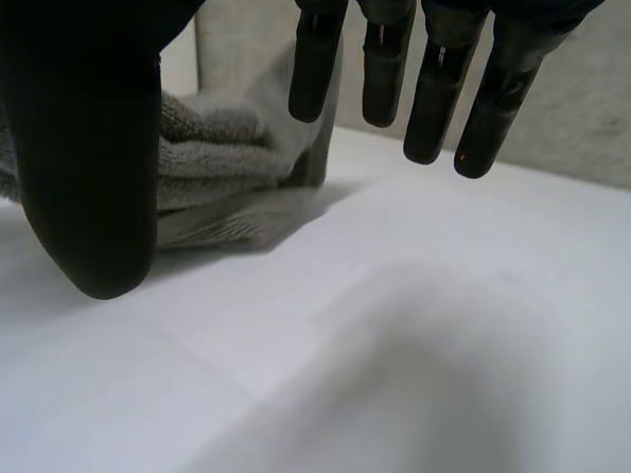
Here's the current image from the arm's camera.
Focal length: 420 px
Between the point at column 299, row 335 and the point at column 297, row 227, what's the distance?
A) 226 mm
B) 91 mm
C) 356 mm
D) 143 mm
D) 143 mm
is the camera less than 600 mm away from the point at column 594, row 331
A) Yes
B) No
A) Yes
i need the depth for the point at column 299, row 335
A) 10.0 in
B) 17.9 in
A) 10.0 in
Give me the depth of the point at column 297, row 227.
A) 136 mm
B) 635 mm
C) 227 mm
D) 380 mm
D) 380 mm
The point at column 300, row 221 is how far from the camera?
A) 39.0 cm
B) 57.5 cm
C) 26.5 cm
A) 39.0 cm
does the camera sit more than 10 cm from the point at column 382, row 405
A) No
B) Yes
B) Yes
